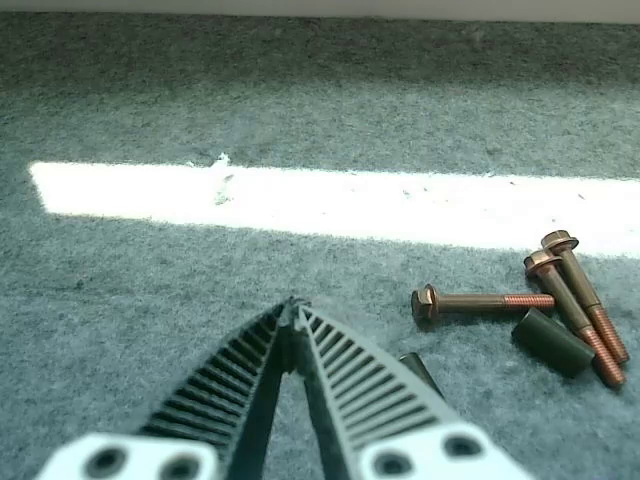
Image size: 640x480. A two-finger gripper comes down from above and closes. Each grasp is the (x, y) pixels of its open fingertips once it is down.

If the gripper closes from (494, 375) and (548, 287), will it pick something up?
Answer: No

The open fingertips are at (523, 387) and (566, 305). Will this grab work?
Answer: No

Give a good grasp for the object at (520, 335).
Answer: [[503, 311], [599, 382]]

